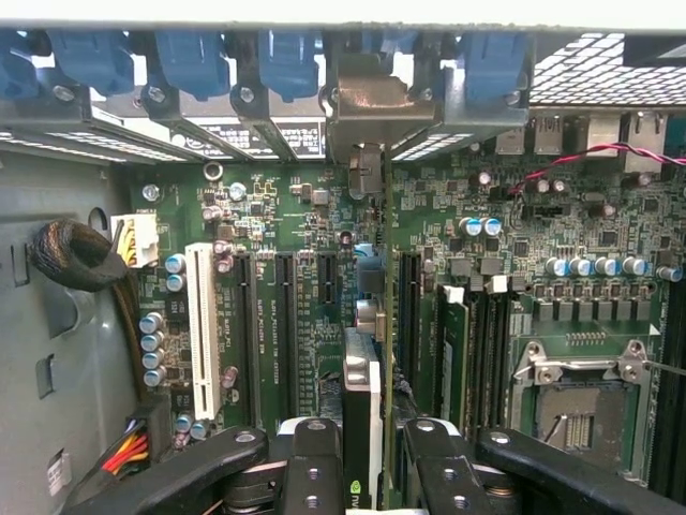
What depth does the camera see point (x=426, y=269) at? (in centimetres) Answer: ~21.3 centimetres
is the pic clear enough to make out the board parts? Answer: Yes, well lit and fairly sharp
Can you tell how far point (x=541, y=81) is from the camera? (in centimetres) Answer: ~13.6 centimetres
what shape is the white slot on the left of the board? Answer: It's a long, narrow rectangle.
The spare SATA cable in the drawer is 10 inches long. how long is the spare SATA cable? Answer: 10 inches
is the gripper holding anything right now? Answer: It looks to have a black expansion card between its black fingers.
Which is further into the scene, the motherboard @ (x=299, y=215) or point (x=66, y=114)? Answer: The motherboard @ (x=299, y=215)
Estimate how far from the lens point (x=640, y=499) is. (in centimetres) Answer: ~7.6 centimetres
